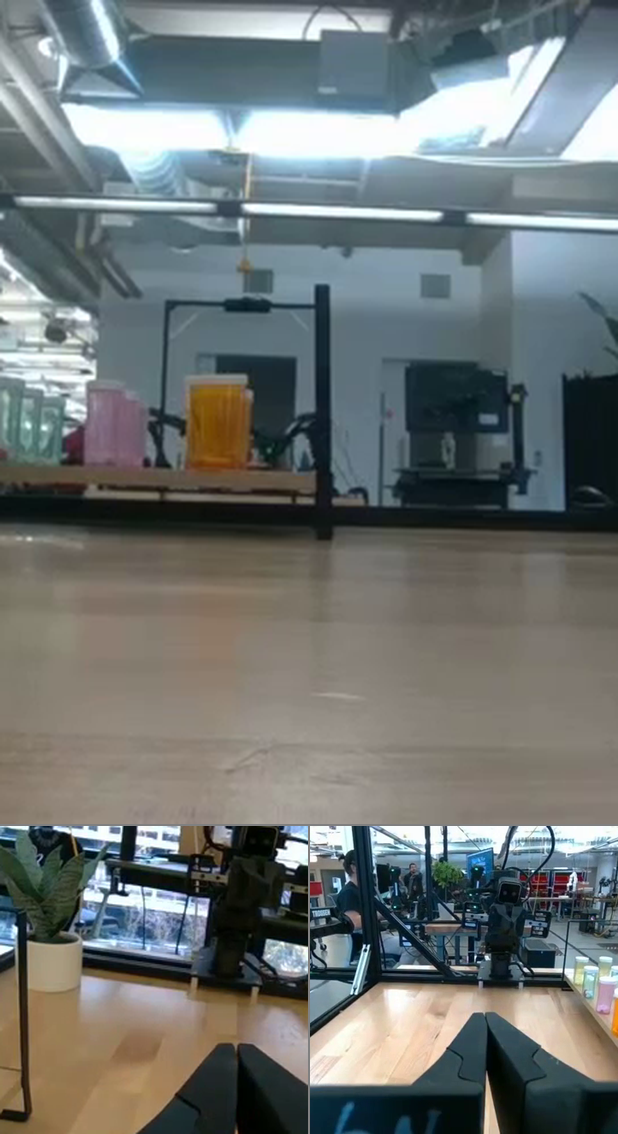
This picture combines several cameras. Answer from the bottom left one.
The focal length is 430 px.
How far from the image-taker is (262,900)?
0.55m

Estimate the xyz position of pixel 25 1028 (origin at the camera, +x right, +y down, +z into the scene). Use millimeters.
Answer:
(-99, 38, 347)

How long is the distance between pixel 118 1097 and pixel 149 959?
1.439 ft

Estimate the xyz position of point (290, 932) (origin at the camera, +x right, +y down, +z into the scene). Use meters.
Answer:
(0.370, -0.128, 1.140)

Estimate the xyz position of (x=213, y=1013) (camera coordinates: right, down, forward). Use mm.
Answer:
(91, 52, 648)

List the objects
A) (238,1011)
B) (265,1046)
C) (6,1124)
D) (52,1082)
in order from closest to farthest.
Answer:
(6,1124) < (52,1082) < (265,1046) < (238,1011)

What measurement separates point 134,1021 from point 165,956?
281 millimetres

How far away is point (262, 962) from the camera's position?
81.2cm

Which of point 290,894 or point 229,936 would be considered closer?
point 290,894

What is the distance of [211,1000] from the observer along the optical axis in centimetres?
69.9

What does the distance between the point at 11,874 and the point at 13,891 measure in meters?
0.02

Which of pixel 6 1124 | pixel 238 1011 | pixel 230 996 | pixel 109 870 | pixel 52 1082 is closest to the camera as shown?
pixel 6 1124

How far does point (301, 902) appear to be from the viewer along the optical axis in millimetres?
582

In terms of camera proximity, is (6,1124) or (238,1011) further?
(238,1011)

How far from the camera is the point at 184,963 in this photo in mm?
819

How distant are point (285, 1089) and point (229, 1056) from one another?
20mm

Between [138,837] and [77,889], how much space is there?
81.5 centimetres

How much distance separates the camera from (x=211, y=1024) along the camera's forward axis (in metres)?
0.61

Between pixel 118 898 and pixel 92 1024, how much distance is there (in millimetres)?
956

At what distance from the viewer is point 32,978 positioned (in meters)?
0.66

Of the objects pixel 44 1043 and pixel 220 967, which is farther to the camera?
pixel 220 967

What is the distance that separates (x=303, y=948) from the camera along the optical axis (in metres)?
1.16

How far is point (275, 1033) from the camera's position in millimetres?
598
